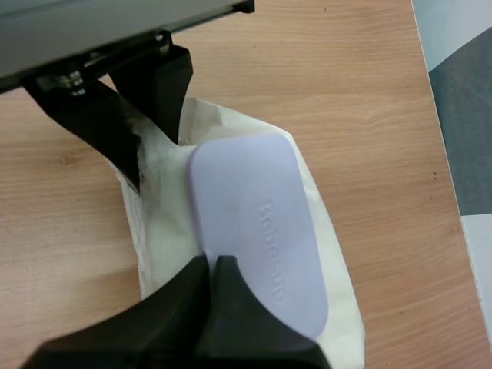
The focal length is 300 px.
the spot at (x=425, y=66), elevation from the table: 0.0 cm
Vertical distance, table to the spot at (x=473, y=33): 4.2 cm
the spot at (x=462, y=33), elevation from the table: 3.4 cm
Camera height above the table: 21.4 cm
